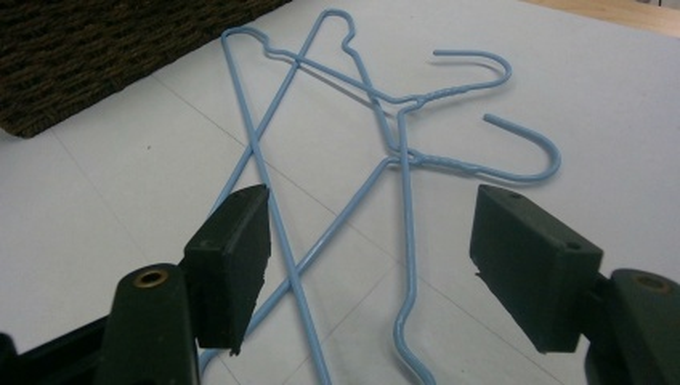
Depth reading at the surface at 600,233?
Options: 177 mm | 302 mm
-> 177 mm
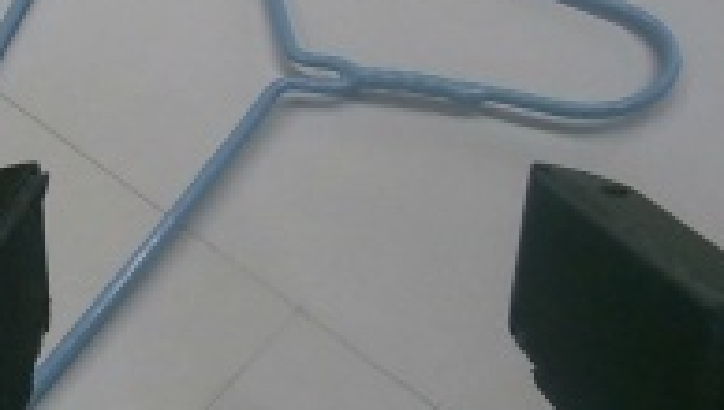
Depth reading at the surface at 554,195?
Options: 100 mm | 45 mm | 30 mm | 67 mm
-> 100 mm
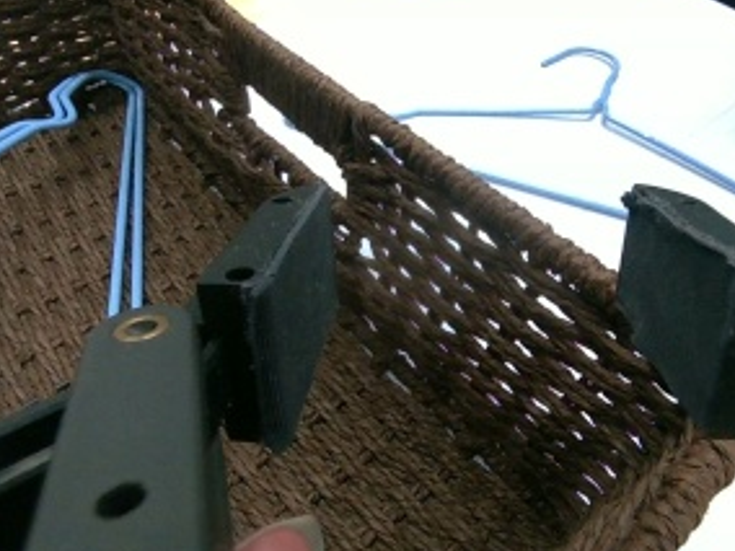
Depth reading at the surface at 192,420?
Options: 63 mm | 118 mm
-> 63 mm
